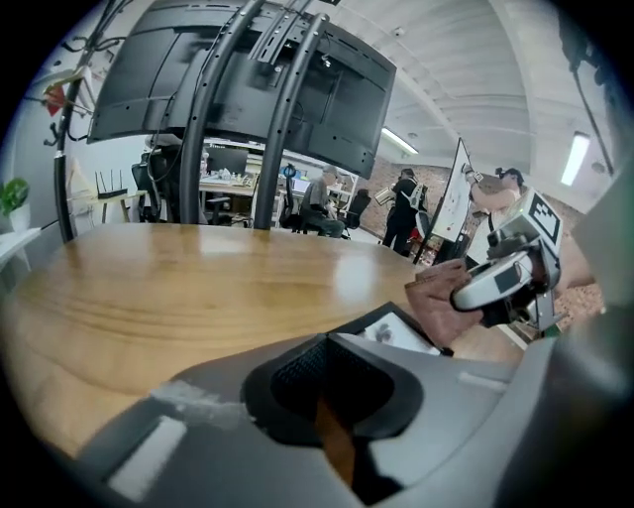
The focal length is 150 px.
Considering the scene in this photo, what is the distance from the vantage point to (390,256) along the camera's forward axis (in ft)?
1.521

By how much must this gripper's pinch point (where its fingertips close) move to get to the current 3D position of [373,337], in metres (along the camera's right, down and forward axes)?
(0.048, 0.032, 0.035)

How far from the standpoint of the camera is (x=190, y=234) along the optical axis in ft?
0.857

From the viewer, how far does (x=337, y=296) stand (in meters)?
0.213

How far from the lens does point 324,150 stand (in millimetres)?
450

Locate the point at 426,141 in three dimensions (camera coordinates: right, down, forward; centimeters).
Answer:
(229.3, -255.9, 238.7)

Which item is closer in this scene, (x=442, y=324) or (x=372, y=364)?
(x=372, y=364)

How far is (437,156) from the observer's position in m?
2.649

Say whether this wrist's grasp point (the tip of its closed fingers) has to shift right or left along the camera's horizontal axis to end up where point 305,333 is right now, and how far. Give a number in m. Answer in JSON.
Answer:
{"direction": "left", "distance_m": 0.024}

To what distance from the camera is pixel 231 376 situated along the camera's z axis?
0.159 feet

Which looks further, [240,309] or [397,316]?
[397,316]

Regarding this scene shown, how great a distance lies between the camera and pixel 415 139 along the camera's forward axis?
2.461 metres

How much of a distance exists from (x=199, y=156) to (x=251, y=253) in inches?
11.54

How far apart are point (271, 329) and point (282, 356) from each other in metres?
0.075

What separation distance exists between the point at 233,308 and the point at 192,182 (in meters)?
0.350

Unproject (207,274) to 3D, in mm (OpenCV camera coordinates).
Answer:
(-159, 23, 179)

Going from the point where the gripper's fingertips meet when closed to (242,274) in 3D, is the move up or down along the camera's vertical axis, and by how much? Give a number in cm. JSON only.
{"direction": "up", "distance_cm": 3.0}

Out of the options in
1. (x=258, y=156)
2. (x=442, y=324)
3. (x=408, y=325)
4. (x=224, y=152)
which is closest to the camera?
(x=442, y=324)

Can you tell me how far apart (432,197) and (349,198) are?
2.007 m

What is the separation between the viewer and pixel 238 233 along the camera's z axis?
12.81 inches

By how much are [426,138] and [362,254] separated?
3818 mm

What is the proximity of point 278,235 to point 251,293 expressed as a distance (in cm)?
22.9

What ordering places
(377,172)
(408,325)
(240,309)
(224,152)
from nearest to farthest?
(240,309) < (408,325) < (224,152) < (377,172)

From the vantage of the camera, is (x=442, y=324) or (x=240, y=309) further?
(x=240, y=309)

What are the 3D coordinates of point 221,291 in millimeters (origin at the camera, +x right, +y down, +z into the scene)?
(-122, 40, 161)

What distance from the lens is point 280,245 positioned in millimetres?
326

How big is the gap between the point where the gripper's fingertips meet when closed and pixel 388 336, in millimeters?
86
